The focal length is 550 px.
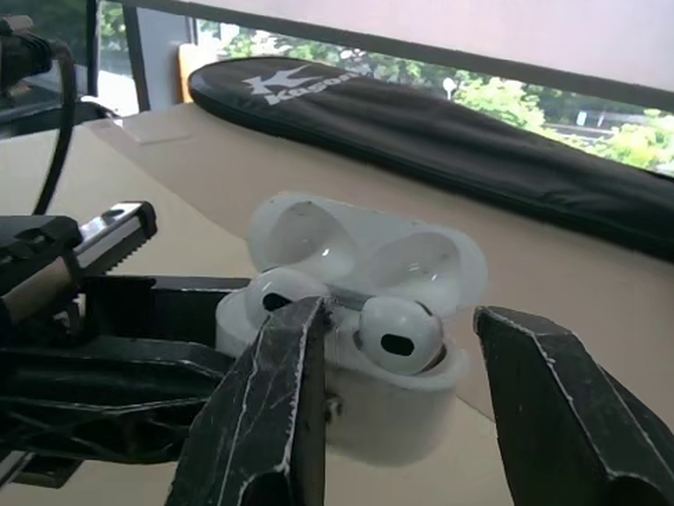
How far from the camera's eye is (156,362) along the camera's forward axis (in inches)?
4.32

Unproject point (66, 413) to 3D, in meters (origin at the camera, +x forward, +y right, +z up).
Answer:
(0.109, -0.053, -0.032)

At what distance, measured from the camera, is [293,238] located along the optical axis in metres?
0.115

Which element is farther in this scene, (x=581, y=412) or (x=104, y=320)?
(x=104, y=320)

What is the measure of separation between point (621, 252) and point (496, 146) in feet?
0.508

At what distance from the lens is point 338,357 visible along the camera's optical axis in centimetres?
11.9

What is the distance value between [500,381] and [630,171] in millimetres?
472

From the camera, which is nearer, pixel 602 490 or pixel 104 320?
pixel 602 490

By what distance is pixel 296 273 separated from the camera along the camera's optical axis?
0.366ft

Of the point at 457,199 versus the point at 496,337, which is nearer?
the point at 496,337

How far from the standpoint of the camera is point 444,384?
0.384 ft

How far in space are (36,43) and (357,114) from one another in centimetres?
48.2

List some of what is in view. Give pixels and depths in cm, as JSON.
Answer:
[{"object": "case", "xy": [368, 406], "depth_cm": 12.1}]

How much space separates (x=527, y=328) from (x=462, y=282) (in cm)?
3.0

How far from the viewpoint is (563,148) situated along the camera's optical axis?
516 mm

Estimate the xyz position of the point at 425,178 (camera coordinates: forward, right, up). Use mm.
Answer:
(521, 86, 71)

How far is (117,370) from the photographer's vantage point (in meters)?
0.112

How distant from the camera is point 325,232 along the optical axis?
0.114m
